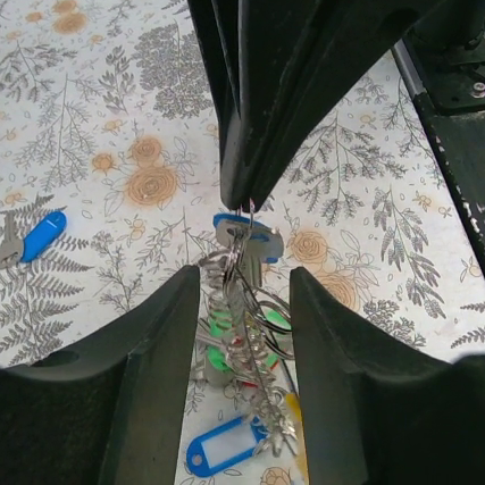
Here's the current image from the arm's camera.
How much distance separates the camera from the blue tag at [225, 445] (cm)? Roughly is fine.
Roughly 26 cm.
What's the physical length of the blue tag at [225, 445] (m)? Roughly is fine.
Roughly 0.05 m.
